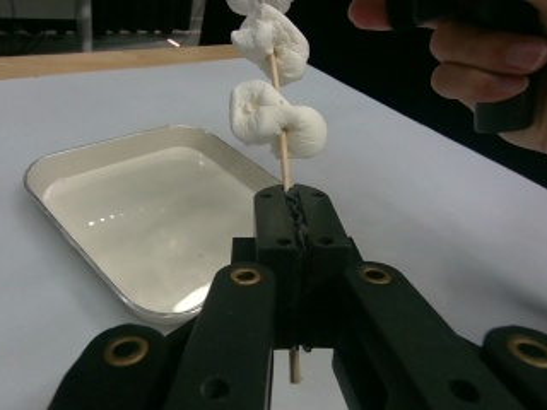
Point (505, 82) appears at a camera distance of 0.17 meters.
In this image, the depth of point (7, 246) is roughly 0.20 meters.
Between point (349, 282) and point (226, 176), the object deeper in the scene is point (226, 176).
